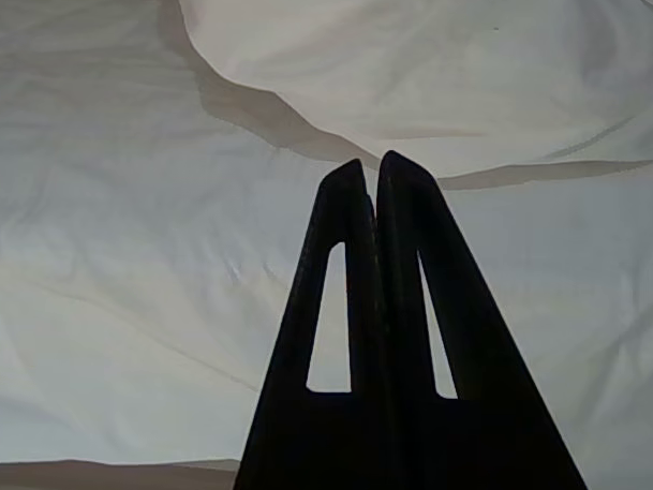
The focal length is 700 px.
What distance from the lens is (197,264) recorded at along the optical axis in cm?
45.6

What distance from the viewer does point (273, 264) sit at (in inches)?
17.77

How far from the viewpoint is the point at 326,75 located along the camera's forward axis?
0.376 m

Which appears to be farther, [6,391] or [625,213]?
[6,391]

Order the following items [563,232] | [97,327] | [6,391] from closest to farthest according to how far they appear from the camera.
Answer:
[563,232], [97,327], [6,391]

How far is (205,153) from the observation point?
1.562 ft

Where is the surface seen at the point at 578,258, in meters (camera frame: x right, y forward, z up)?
(0.158, 0.440, -0.008)

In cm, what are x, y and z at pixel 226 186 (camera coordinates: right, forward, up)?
(-6.6, 46.5, 4.0)

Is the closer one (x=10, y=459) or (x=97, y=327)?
(x=97, y=327)

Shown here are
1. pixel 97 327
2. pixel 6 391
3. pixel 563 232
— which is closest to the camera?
pixel 563 232

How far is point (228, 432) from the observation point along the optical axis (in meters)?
0.550

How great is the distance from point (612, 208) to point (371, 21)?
0.206m

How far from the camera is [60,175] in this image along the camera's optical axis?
0.469 m

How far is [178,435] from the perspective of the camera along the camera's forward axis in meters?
0.558

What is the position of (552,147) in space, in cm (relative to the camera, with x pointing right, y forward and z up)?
(13.3, 40.9, 5.7)

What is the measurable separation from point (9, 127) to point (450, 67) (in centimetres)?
31.9

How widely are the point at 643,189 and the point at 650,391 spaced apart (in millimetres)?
137

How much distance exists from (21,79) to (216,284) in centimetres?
23.2

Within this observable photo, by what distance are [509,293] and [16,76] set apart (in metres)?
0.400

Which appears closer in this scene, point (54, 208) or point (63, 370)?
point (54, 208)

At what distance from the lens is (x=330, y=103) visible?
0.389 m

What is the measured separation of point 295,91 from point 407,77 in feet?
0.213

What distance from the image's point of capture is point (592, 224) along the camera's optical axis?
17.56 inches
